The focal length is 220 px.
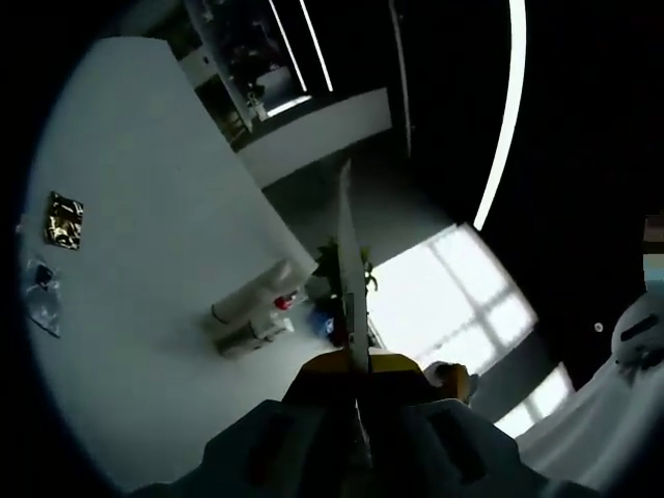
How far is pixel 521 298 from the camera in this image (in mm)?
2011

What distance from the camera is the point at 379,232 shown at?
9.049 feet

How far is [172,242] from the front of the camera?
277 mm

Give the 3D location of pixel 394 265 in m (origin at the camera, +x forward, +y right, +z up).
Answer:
(2.567, 0.483, -0.112)

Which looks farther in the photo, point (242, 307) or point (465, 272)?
point (465, 272)

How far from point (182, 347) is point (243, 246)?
16.47 inches

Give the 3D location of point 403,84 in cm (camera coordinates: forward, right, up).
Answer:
(203.9, 60.2, 209.2)

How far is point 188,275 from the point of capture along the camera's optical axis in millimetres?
289

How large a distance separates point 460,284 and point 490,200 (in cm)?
99.7

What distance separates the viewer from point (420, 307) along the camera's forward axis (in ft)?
7.504

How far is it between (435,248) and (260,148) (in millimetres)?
2471

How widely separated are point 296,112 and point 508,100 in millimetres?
2371

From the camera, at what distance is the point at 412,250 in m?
2.601

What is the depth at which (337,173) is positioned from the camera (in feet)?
10.792

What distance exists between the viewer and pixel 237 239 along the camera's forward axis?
1.843ft

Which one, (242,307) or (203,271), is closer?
(242,307)

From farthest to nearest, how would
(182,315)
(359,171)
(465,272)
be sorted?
(359,171) > (465,272) > (182,315)

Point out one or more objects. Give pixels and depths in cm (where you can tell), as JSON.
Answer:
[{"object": "clear packet", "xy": [44, 296]}, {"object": "white table", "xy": [157, 156]}, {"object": "red-capped tube", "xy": [249, 297], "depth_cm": 27.6}]
